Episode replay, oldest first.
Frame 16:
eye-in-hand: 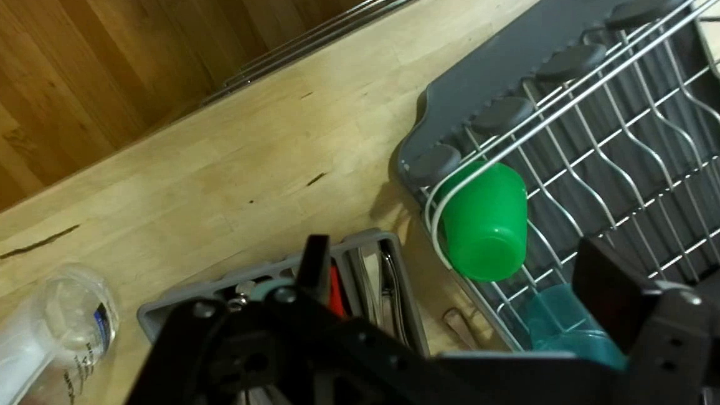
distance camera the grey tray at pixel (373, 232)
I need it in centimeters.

44.9 centimeters.

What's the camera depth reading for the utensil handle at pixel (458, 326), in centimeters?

51.5 centimeters.

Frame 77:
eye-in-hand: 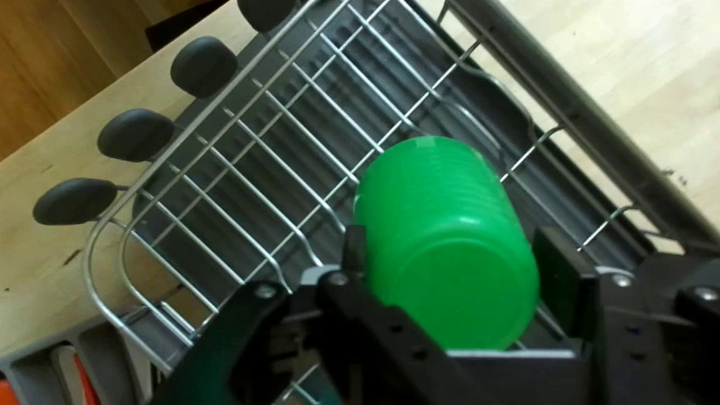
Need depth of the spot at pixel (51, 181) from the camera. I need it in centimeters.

41.1 centimeters.

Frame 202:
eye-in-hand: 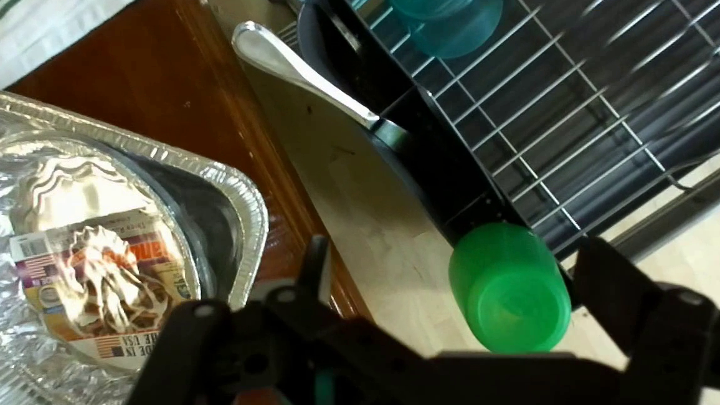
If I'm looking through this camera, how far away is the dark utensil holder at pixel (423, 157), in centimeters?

40.7 centimeters.

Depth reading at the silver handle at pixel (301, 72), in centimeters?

30.9 centimeters.

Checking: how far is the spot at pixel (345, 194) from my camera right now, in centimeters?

52.0 centimeters.

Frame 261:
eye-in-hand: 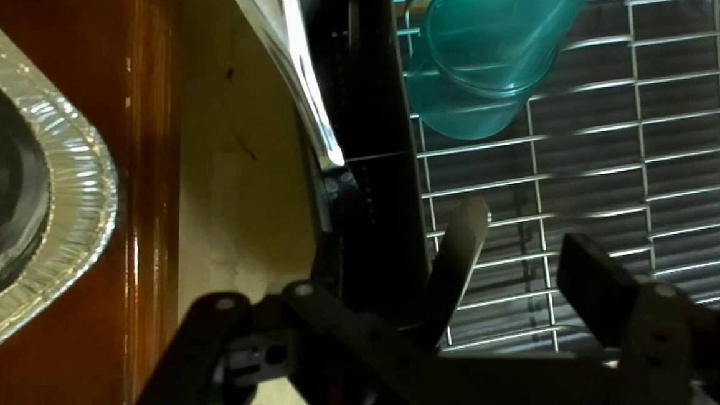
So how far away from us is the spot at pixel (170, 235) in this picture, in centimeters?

24.4 centimeters.

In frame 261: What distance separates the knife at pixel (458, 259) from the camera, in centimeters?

17.9 centimeters.

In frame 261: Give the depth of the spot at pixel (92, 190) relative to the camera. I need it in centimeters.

15.8 centimeters.

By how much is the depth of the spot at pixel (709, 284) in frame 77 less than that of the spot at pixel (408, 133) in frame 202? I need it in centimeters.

8.5 centimeters.

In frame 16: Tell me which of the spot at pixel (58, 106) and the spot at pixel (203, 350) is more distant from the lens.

The spot at pixel (58, 106).

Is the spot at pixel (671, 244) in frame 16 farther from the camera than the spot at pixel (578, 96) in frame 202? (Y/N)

Y.

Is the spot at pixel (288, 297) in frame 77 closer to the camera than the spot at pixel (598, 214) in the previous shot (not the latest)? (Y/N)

Y.

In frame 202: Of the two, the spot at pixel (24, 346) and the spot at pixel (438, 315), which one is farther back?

The spot at pixel (438, 315).

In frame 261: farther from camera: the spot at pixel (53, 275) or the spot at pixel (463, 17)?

The spot at pixel (463, 17).

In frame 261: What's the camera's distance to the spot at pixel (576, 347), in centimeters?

37.9 centimeters.

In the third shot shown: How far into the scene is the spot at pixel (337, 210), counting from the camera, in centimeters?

52.5 centimeters.

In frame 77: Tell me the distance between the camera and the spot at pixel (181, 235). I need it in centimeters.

36.8 centimeters.

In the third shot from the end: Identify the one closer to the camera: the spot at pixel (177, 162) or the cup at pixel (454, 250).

The cup at pixel (454, 250).

